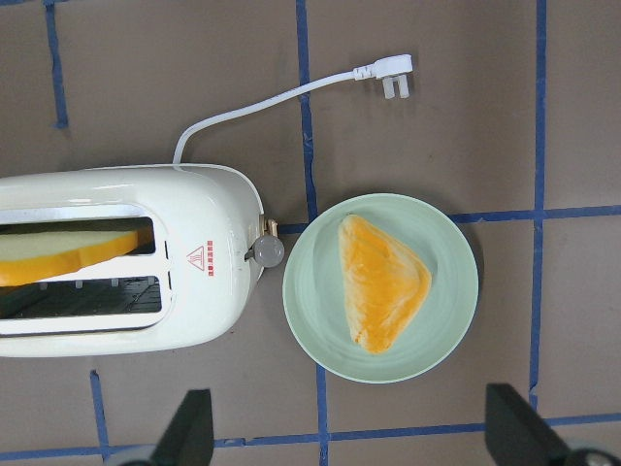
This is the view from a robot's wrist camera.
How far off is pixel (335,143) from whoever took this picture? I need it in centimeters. 45.8 cm
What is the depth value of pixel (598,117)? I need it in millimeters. 460 mm
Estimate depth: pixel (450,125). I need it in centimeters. 45.8 cm
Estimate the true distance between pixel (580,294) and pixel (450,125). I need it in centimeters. 23.5 cm
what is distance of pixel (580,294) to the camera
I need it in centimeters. 48.9 cm
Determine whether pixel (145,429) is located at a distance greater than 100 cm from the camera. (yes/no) no
